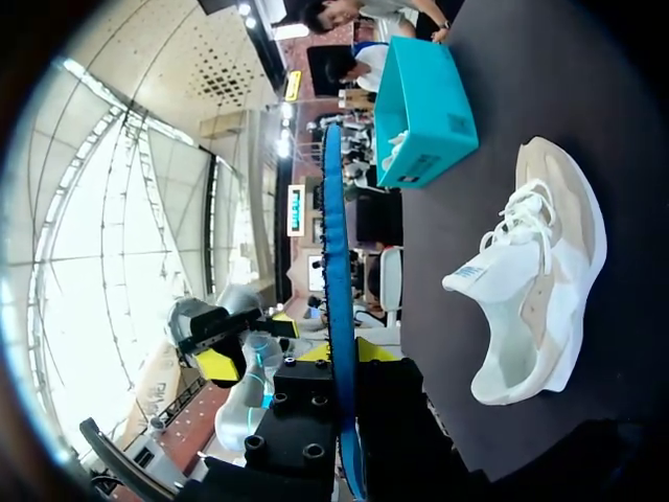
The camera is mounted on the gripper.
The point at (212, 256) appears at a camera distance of 568 cm.
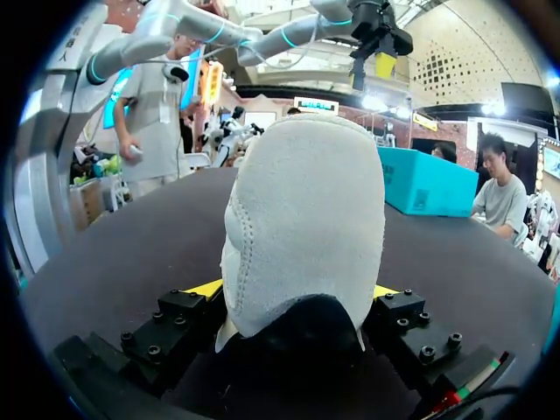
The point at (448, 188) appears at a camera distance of 33 cm.
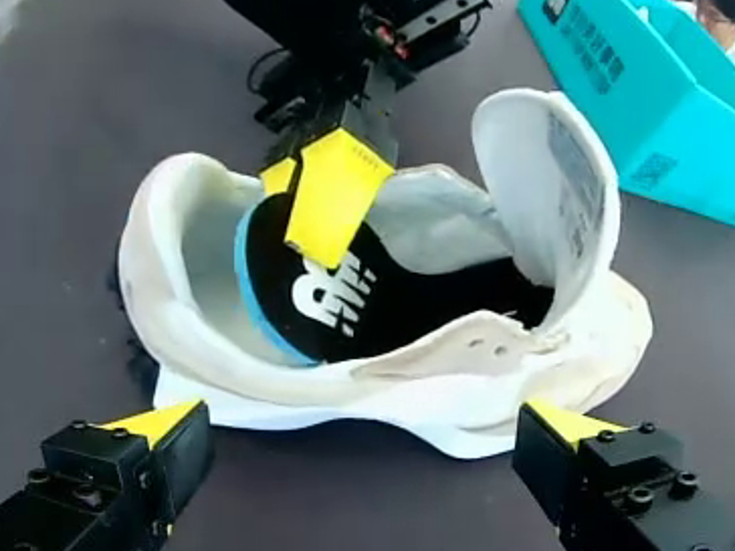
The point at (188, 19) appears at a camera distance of 34 cm.
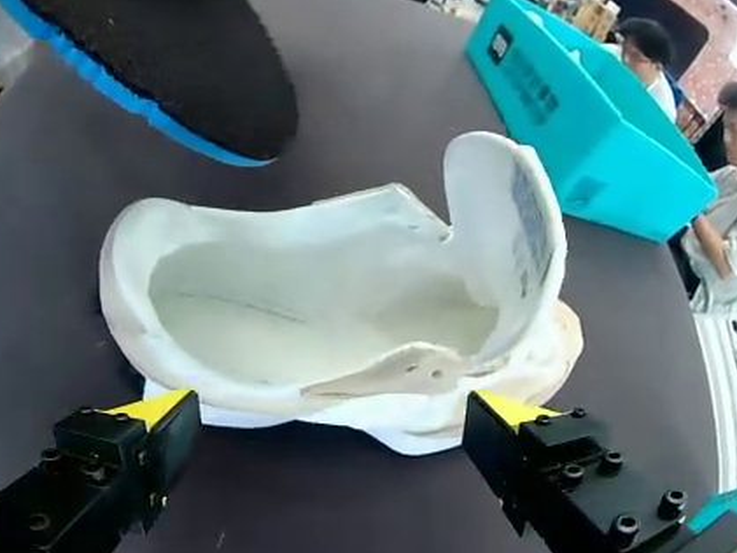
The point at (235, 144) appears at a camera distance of 7 cm.
